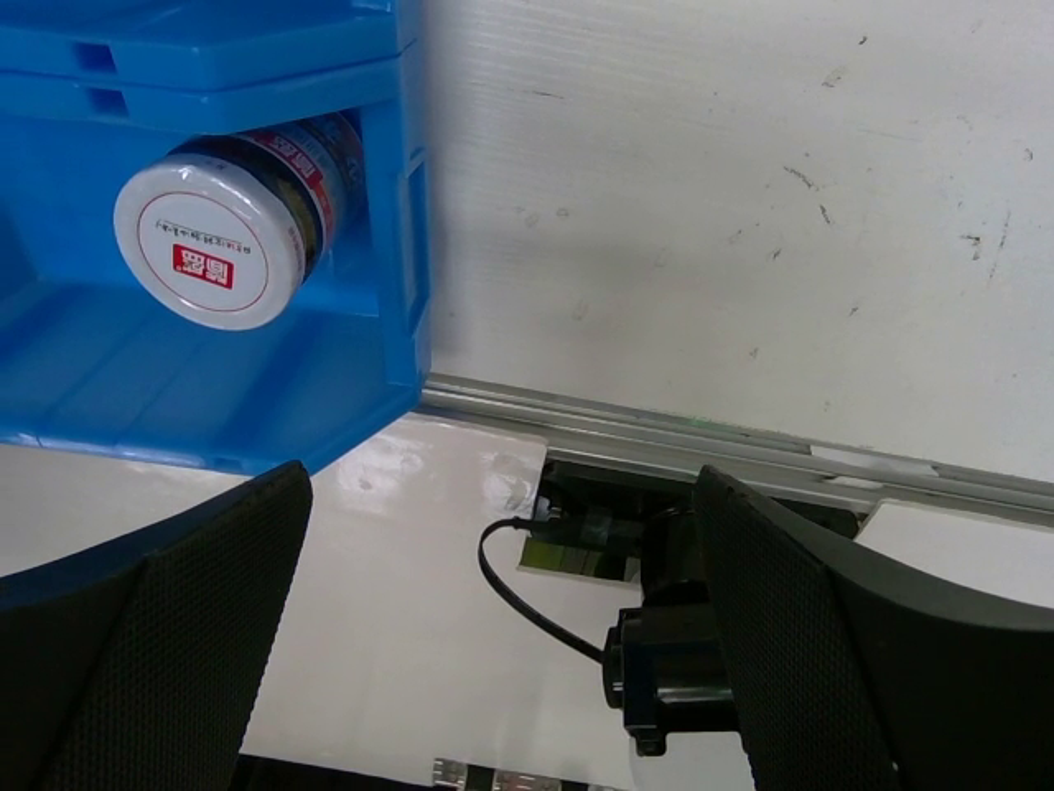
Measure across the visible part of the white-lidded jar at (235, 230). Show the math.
Physical span: about 8.4 cm
Edges: (120, 251), (356, 210)
Span in the image = sqrt((356 - 120)^2 + (251 - 210)^2) = 240 px
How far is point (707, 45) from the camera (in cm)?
24.7
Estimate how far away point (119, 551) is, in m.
0.092
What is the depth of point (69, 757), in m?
0.075
